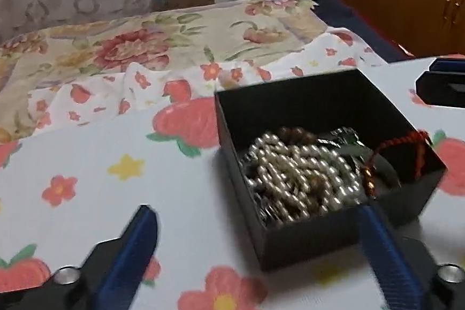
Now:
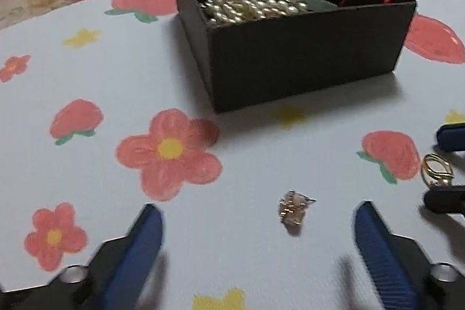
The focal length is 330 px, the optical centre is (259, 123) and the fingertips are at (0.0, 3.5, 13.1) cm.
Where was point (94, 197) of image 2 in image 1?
out of view
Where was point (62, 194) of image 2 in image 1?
out of view
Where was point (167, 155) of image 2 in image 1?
out of view
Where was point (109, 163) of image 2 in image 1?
out of view
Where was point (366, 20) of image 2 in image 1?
[399, 193]
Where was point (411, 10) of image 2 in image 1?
[441, 179]
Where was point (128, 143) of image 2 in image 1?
[187, 298]
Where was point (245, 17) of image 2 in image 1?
[289, 184]
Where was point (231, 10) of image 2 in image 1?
[275, 169]
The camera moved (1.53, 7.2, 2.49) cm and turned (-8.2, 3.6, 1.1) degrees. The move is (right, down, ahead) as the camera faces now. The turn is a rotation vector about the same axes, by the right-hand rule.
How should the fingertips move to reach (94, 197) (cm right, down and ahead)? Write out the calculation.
Same point in image 1: out of view, so can't triangulate
Depth by eye ≈ 14.5 cm
Right of the camera ≈ -8.1 cm
Down from the camera ≈ 3.6 cm
Offset = (right, down, depth) - fingertips = (-8.1, 3.6, 14.5) - (0.0, 3.5, 13.1) = (-8.1, 0.1, 1.4) cm
Between the fingers? no
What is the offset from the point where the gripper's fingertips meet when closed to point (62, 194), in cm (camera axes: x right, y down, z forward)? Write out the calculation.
Same point in image 1: out of view, so can't triangulate
Depth by eye ≈ 14.4 cm
Right of the camera ≈ -10.0 cm
Down from the camera ≈ 3.6 cm
Offset = (right, down, depth) - fingertips = (-10.0, 3.6, 14.4) - (0.0, 3.5, 13.1) = (-10.0, 0.1, 1.3) cm
Between the fingers? no
